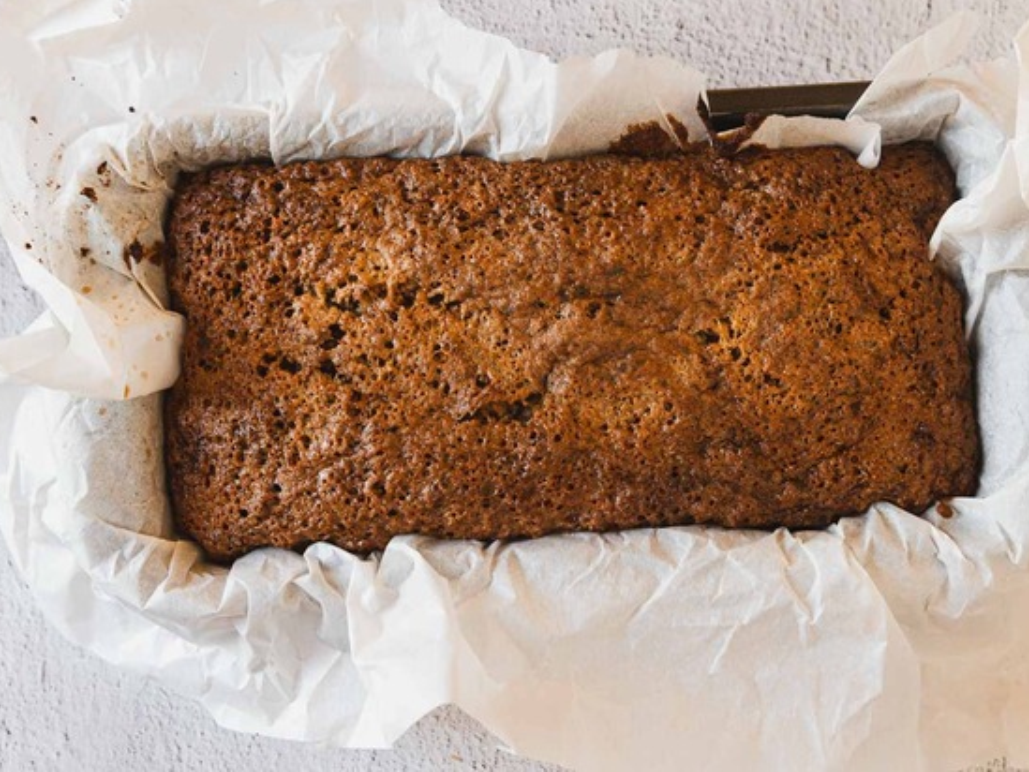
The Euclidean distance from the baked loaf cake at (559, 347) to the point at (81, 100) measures 15 cm.
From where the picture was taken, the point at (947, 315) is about 41 cm away.
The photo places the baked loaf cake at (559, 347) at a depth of 40 cm.
